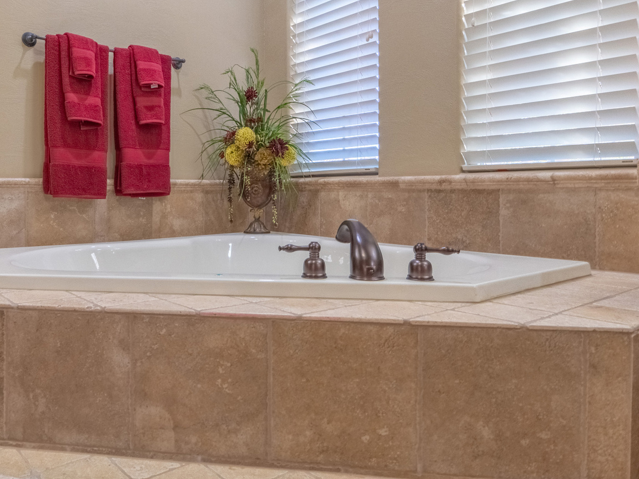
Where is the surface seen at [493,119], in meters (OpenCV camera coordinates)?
(0.62, -0.45, 2.16)

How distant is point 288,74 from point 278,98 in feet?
0.46

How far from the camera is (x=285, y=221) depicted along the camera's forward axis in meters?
2.86

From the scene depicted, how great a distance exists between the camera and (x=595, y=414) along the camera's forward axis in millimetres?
1193

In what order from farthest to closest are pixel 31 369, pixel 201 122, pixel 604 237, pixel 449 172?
pixel 201 122, pixel 449 172, pixel 604 237, pixel 31 369

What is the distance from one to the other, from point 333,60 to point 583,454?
6.57 feet

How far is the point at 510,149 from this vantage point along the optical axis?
213 cm

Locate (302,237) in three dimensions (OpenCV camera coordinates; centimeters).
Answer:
(-9, -1, 253)

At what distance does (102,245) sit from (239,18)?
4.93 feet

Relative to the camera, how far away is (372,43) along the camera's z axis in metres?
2.52

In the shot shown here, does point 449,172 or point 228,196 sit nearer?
point 449,172

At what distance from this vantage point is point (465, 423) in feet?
3.92

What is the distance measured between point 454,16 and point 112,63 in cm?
146

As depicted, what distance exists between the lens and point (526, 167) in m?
2.09

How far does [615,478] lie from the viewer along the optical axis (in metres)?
1.20

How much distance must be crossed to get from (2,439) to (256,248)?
4.57 ft

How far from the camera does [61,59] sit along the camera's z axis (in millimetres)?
2111

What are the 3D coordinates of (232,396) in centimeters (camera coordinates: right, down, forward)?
(-19, 33, 118)

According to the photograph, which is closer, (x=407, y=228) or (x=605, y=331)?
(x=605, y=331)

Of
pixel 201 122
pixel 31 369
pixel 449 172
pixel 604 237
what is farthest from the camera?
pixel 201 122

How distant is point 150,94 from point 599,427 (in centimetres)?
202

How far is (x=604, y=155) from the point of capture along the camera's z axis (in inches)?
76.0
